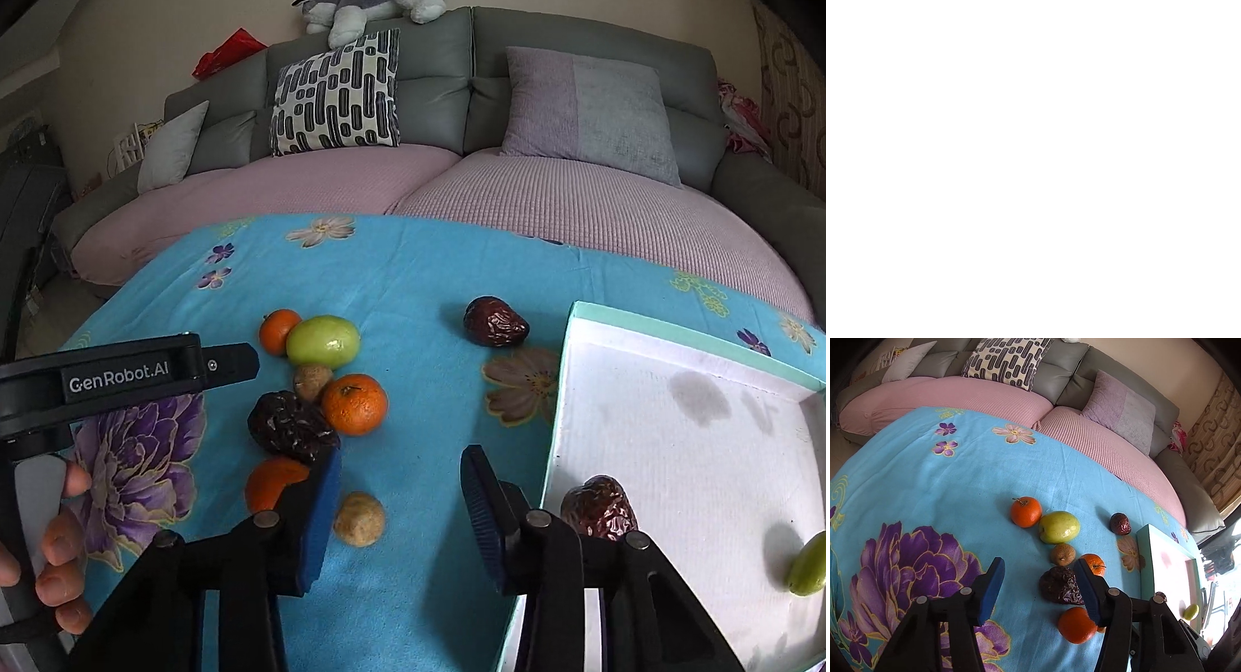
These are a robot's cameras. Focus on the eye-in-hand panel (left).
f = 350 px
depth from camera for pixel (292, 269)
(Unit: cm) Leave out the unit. 33
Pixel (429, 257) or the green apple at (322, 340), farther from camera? pixel (429, 257)
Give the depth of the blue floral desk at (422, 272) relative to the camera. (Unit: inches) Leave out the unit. 12
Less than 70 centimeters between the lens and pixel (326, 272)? yep
